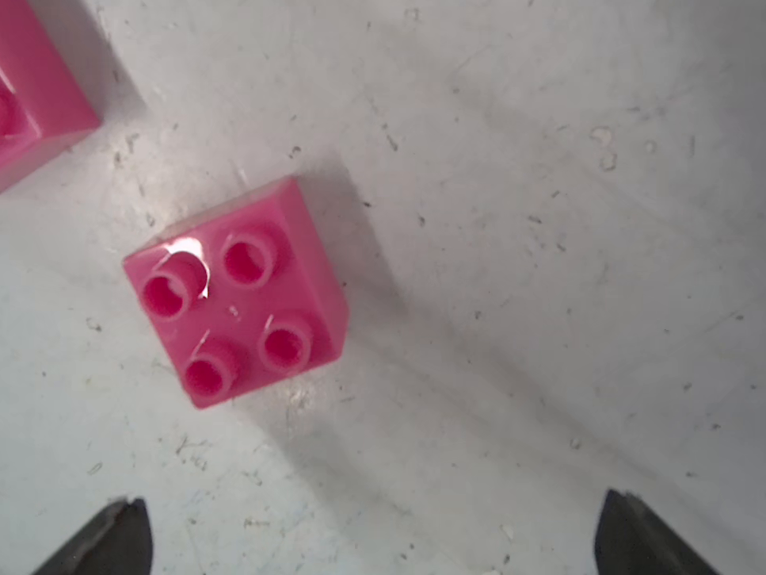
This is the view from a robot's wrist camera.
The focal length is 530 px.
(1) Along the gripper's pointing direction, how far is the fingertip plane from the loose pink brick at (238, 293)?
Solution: 19mm
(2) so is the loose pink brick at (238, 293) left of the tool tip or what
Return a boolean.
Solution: True
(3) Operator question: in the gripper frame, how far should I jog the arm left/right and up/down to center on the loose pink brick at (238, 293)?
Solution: 24mm to the left, then 35mm up
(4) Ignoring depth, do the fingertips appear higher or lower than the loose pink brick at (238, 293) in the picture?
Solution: Lower
